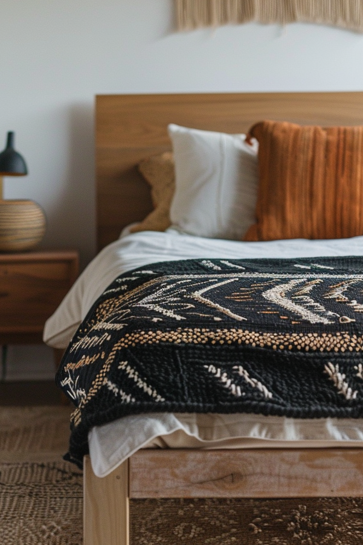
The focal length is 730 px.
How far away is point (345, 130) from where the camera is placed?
2540 mm

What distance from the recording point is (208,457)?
123 centimetres

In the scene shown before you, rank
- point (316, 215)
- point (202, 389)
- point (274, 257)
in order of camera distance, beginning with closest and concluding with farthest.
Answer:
point (202, 389) < point (274, 257) < point (316, 215)

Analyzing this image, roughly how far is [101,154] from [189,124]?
37 centimetres

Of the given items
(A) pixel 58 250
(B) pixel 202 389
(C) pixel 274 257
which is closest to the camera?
(B) pixel 202 389

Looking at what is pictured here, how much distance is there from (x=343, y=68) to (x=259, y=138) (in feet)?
2.34

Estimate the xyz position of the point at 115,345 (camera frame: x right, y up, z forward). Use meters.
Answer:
(-0.11, -0.13, 1.26)

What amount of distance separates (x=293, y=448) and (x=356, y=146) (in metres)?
1.51

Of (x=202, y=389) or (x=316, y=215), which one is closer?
(x=202, y=389)

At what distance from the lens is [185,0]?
3010 mm

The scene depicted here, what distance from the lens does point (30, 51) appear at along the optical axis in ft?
9.91

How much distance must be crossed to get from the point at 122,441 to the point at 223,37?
2.25 m

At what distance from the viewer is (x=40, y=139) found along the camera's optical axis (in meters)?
3.07

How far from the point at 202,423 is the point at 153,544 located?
1.65 feet

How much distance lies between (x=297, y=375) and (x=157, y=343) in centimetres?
24

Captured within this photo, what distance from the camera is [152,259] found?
1986 mm

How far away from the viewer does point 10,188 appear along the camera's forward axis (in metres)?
3.09

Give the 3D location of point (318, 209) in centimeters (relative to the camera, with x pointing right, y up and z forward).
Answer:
(45, 21, 244)

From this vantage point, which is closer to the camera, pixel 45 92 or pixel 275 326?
pixel 275 326

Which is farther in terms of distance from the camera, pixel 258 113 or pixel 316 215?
pixel 258 113

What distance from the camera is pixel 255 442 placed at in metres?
1.24

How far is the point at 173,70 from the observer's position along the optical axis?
3.04 metres

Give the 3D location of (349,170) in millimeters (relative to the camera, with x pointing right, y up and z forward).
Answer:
(560, 339, 2464)
